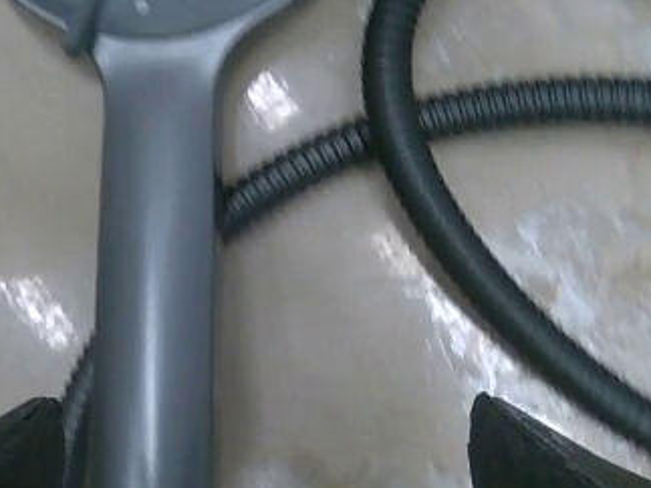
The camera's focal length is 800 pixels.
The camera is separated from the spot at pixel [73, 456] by 0.219 meters.
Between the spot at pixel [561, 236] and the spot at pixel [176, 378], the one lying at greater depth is the spot at pixel [561, 236].
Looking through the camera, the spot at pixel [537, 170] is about 0.233 meters away.
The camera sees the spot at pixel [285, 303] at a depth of 0.231 meters.
